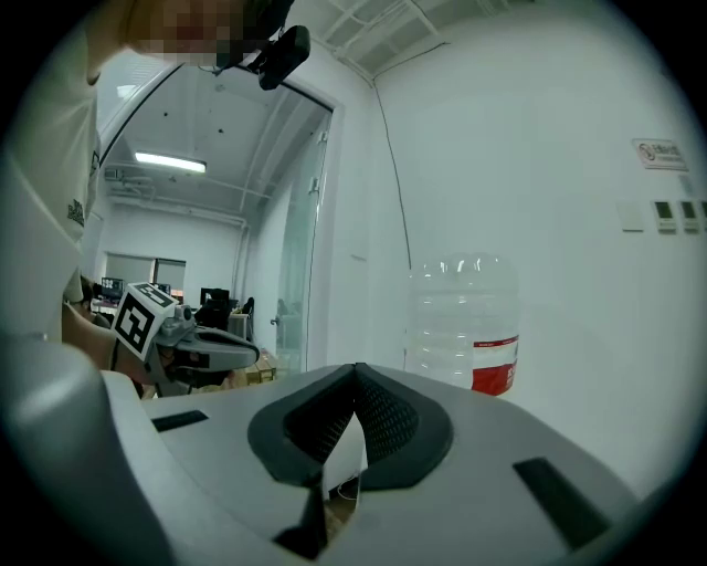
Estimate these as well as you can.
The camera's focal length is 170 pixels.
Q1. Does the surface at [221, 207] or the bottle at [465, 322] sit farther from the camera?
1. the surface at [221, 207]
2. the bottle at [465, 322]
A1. 1.

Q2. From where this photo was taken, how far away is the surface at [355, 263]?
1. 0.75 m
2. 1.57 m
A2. 1.

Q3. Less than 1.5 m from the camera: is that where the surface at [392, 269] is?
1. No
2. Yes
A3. 2.

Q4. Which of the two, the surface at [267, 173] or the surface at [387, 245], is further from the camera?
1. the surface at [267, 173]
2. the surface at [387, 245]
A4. 1.

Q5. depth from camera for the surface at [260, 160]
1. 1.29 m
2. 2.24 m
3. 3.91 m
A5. 2.

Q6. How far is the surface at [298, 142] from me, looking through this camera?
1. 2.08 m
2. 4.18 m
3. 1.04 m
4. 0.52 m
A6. 1.

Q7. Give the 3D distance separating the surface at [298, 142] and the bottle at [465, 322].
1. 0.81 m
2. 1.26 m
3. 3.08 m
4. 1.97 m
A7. 3.

